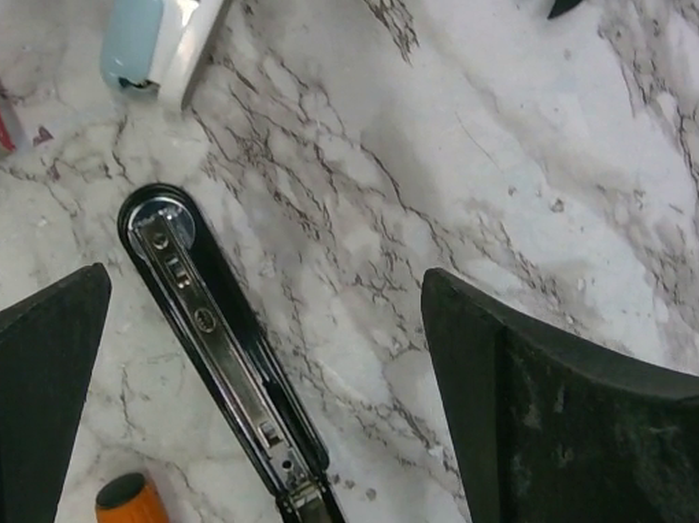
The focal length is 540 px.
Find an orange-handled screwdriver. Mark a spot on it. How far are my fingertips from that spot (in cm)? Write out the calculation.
Where the fingertips would meet: pixel (261, 282), depth ≈ 14.9 cm
Orange-handled screwdriver: pixel (130, 509), depth ≈ 21.9 cm
Ahead = object depth - fingertip depth = 21.9 - 14.9 = 7.0 cm
Right of the fingertips ≈ -5.7 cm
Down from the fingertips ≈ 10.3 cm
Distance = √(ahead² + right² + down²) = √(7.0² + (-5.7)² + 10.3²) = 13.7 cm
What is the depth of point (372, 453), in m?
0.256
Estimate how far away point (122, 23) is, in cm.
21.3
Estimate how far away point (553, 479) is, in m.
0.077
